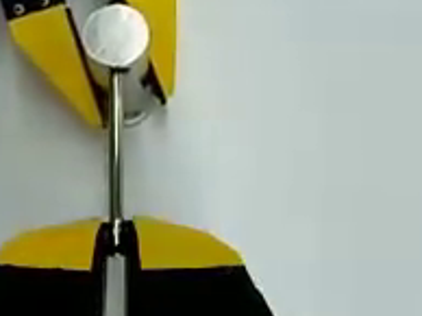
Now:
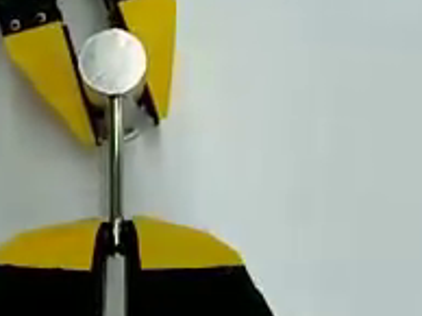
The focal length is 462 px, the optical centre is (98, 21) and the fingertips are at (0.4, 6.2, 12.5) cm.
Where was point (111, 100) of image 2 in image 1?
[112, 80]
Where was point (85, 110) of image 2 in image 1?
[90, 89]
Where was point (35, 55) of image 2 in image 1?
[39, 38]
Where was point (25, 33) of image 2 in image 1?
[28, 17]
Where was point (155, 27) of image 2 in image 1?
[156, 5]
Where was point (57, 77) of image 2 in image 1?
[61, 59]
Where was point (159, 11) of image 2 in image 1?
out of view
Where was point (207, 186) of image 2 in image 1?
[209, 179]
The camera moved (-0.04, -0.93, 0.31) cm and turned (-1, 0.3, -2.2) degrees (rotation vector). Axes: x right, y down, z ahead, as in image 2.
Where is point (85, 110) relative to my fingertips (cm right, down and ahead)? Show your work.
Match in image 1: (90, 89)
Lens distortion: small
Corrected for the turn = (90, 89) rotated by (1, -0.3, 2.2) degrees = (85, 80)
Disparity in y = 80 - 110 = -30 px
Pixels from centre = 80 - 21 = 59 px
Depth = (focal length * move down - pixels from centre * move ahead) / disparity = (462 * (-0.93) - 59 * 0.31) / (-30) = (-429.66 - 18.29) / (-30) = -447.95 / (-30) = 14.9 cm
Right of the camera = (x - centre x) * depth / focal length = (85 - 98) * 14.9 / 462 = -0.4 cm
Down from the camera = (y - centre y) * depth / focal length = (110 - 21) * 14.9 / 462 = 2.9 cm
From the fingertips = (right, down, depth) - fingertips = (-0.4, 2.9, 14.9) - (0.4, 6.2, 12.5) = (-0.8, -3.3, 2.4) cm
If I closed now, would that point be between the fingertips? no
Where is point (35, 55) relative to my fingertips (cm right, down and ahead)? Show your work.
Match in image 1: (39, 38)
Lens distortion: small
Corrected for the turn = (39, 38) rotated by (1, -0.3, 2.2) degrees = (36, 28)
Disparity in y = 28 - 55 = -27 px
Pixels from centre = 28 - 21 = 7 px
Depth = (focal length * move down - pixels from centre * move ahead) / disparity = (462 * (-0.93) - 7 * 0.31) / (-27) = (-429.66 - 2.17) / (-27) = -431.83 / (-27) = 16.0 cm
Right of the camera = (x - centre x) * depth / focal length = (35 - 98) * 16.0 / 462 = -2.2 cm
Down from the camera = (y - centre y) * depth / focal length = (55 - 21) * 16.0 / 462 = 1.2 cm
From the fingertips = (right, down, depth) - fingertips = (-2.2, 1.2, 16.0) - (0.4, 6.2, 12.5) = (-2.6, -5.0, 3.5) cm
If I closed now, would that point be between the fingertips? no
